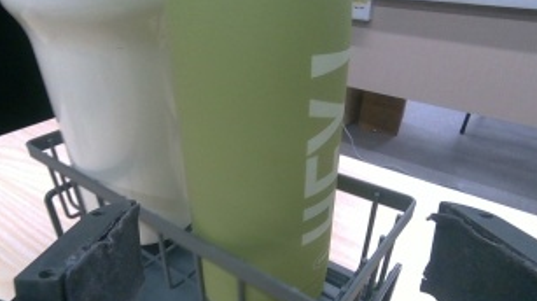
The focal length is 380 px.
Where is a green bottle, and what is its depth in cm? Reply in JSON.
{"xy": [259, 35], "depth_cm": 11.8}
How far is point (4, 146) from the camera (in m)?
0.48
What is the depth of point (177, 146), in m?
0.22
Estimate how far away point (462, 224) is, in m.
0.09
